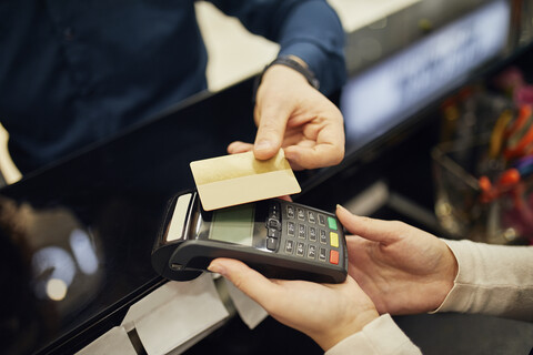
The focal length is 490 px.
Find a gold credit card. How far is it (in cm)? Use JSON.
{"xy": [242, 180], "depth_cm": 42.4}
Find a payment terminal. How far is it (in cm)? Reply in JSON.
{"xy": [252, 240], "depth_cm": 41.4}
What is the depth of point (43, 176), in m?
0.511
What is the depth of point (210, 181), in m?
0.417
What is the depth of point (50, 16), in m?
0.571
